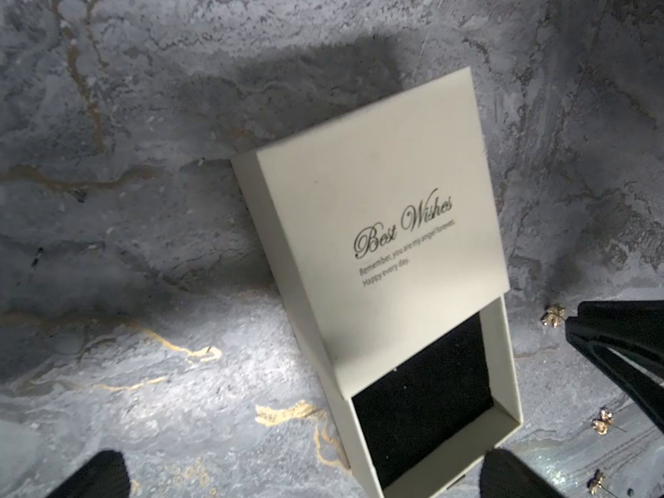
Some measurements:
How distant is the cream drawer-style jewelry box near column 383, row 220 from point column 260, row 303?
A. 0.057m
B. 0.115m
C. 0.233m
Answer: A
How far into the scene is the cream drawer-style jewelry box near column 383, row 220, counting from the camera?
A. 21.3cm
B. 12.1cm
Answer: B
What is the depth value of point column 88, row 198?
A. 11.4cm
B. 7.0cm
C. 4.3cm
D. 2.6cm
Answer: A
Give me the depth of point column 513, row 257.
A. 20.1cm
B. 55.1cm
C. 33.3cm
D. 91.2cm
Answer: A
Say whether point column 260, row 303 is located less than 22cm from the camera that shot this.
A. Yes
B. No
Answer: A
